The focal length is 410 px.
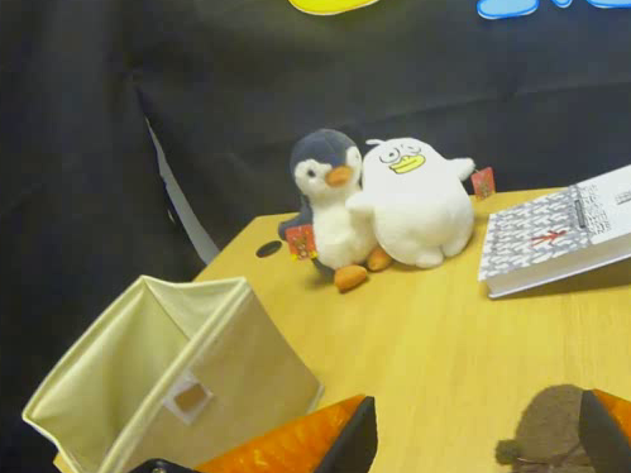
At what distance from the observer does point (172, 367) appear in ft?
0.96

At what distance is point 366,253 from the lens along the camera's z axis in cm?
59.8

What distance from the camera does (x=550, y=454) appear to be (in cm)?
20.3

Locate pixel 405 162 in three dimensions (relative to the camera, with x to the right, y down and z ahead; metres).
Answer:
(0.119, -0.116, 0.550)

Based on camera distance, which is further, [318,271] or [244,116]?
[244,116]

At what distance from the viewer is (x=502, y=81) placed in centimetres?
66.9

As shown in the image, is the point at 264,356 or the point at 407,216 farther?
the point at 407,216

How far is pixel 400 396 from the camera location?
0.40 meters

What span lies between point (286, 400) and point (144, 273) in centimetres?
78.3

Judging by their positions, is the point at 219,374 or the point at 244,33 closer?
the point at 219,374

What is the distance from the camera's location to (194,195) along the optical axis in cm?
113.9

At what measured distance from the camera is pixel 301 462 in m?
0.10

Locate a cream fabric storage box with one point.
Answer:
[163,376]

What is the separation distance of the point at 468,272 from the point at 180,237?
0.87 m

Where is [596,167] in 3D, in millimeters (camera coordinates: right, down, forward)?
(538, -164, 668)

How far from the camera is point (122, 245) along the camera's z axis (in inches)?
39.03

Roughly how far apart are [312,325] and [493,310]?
24.2 centimetres

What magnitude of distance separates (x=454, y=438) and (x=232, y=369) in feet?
0.69
